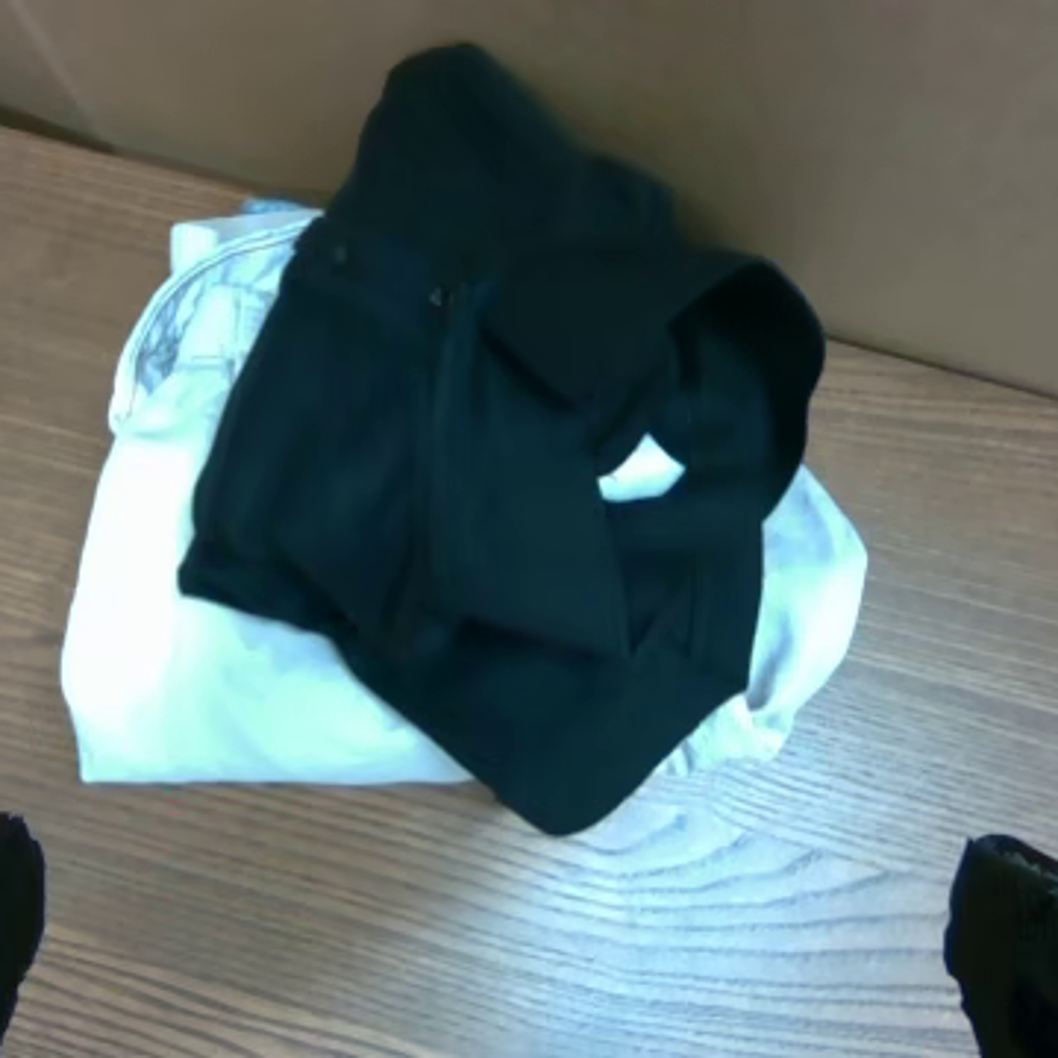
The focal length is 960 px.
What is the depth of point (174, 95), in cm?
47.0
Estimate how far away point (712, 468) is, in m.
0.359
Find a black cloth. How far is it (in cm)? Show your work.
Pixel: (504, 333)
Endpoints: (283, 288), (757, 604)
Span in the image = √((757 − 283)² + (604 − 288)²) = 570 px
Actual span ≈ 21.3 cm
Depth = focal length × actual span ÷ span in the image = 960 × 21.3 ÷ 570 = 35.9 cm
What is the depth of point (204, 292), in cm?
40.6
